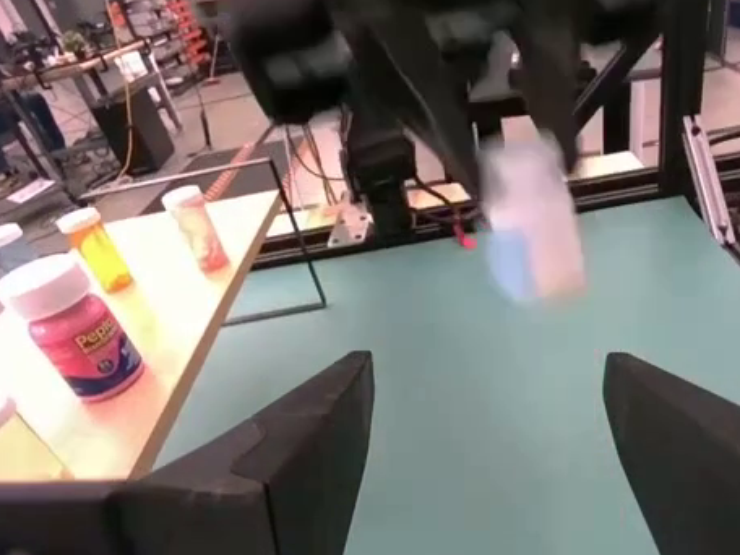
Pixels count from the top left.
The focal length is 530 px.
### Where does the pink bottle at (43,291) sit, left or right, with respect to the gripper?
It's left for the pink bottle at (43,291).

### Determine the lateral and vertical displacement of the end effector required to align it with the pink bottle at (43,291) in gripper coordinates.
Shift 21.1 cm to the left and 3.8 cm down.

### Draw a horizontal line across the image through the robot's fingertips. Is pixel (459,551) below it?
Yes.

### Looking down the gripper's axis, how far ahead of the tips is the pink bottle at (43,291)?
Close to 14.7 cm.

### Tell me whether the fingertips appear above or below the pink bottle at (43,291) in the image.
The fingertips appear below the pink bottle at (43,291) in the image.

